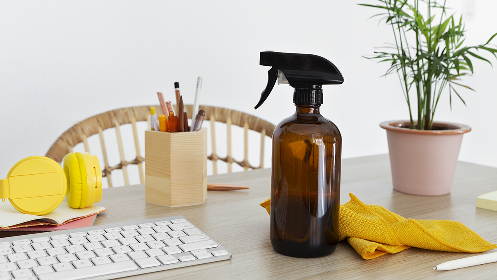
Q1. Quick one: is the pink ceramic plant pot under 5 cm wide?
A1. no

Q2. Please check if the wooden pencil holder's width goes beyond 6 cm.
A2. yes

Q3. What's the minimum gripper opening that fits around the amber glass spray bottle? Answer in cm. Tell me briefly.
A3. The amber glass spray bottle: about 7.2 cm.

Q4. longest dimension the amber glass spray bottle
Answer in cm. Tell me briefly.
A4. Somewhere around 21.6 cm.

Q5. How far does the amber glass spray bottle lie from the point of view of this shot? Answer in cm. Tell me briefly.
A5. Close to 62.9 cm.

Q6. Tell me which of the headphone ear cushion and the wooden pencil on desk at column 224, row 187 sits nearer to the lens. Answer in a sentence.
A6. It looks like the headphone ear cushion is nearer.

